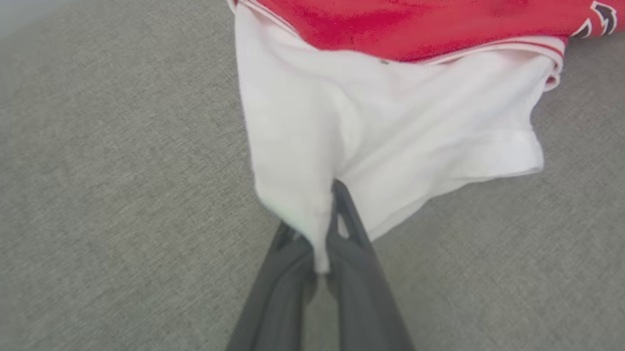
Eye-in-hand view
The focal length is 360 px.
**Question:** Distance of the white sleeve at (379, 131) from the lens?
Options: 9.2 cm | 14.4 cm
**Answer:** 14.4 cm

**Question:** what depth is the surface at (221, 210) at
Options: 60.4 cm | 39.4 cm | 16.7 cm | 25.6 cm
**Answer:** 16.7 cm

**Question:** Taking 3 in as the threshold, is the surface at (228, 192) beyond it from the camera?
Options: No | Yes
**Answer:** Yes

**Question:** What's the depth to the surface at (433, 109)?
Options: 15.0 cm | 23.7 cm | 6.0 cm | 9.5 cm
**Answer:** 15.0 cm

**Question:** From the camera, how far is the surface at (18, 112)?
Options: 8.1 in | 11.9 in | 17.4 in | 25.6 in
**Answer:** 8.1 in

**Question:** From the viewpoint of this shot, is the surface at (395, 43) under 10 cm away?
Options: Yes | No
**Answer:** No

